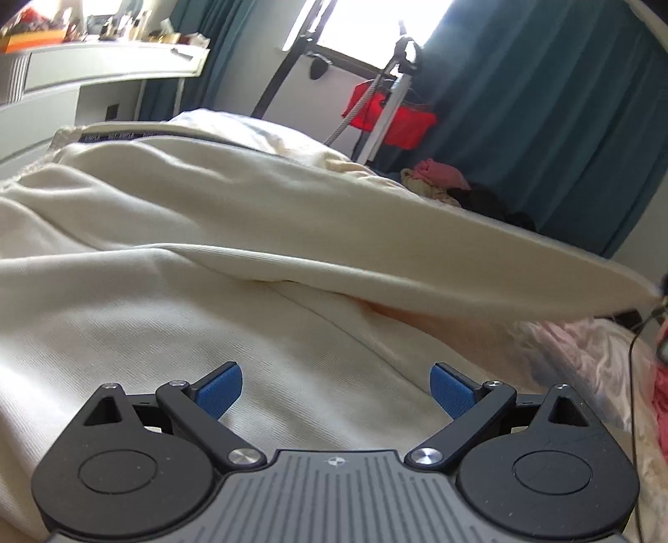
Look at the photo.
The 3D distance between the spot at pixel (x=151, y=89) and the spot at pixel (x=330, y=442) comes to 2.0 m.
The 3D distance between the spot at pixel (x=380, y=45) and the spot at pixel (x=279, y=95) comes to 0.6 m.
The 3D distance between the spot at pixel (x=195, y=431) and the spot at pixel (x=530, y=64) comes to 1.8 m.
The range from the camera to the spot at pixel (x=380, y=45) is 1.3 m.
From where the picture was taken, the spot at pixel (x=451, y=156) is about 1.4 m away.
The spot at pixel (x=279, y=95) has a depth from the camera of 1.4 m.
